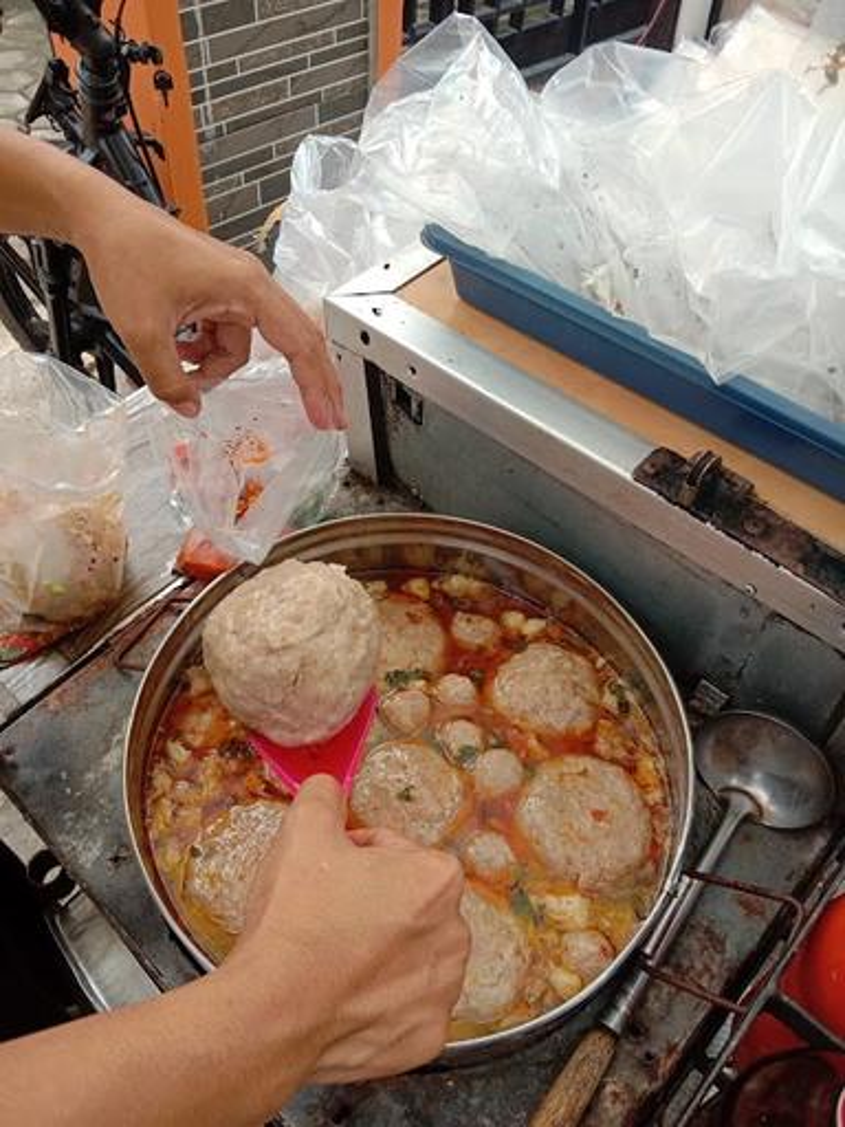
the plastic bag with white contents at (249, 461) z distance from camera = 844 mm.
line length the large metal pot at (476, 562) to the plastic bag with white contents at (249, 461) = 158 mm.
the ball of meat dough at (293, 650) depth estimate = 733 mm.
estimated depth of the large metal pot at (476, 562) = 842 mm.
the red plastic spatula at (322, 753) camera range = 772 mm.
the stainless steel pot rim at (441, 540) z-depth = 835 mm.
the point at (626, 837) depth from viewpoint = 748 mm.
